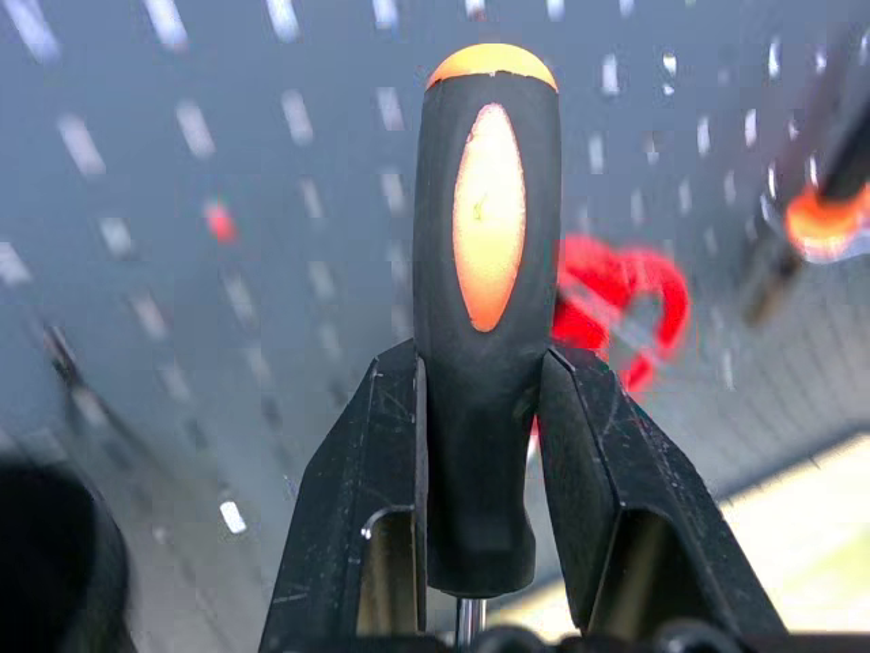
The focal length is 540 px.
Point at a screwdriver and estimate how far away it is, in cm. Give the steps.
Location: (485, 312)
Edge pixels: (414, 341), (546, 346)
Size in pixels = sqrt((546 - 414)^2 + (346 - 341)^2) = 132 px
Real size: about 2.2 cm
Distance = focal length * real size / size in pixels = 540 * 2.2 / 132 = 9.0 cm
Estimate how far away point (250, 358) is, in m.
0.161
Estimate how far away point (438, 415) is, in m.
0.087
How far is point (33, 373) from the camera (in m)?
0.140
